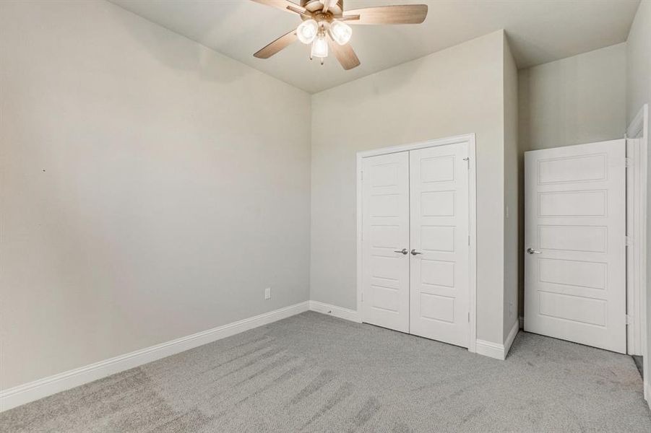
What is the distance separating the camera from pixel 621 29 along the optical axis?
3.00 metres

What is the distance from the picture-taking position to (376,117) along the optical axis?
154 inches

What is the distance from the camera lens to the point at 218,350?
10.3ft

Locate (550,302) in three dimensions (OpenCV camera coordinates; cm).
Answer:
(250, 95, 351)

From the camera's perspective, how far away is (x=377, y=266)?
3898mm

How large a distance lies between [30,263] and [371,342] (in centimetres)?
300

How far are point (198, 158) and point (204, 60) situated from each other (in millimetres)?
1042

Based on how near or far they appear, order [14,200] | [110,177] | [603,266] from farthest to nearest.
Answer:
[603,266], [110,177], [14,200]

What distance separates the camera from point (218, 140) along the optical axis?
3449 millimetres

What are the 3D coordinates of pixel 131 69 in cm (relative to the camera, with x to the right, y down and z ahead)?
(-171, -130, 278)

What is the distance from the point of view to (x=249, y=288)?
12.3 ft

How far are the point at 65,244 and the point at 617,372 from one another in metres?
4.64

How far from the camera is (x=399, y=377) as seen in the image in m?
2.61

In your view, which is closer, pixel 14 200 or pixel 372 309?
pixel 14 200

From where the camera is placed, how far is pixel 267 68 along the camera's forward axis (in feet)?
12.5

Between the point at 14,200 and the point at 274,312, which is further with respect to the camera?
the point at 274,312

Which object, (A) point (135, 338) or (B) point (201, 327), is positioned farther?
(B) point (201, 327)

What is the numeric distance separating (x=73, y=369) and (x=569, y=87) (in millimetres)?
5537

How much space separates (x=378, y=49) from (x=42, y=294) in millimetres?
3698

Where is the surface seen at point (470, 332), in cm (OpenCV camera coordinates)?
(145, 116, 316)

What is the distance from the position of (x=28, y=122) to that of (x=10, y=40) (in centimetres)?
56

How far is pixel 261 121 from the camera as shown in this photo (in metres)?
3.91

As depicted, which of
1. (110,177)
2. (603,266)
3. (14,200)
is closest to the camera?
(14,200)
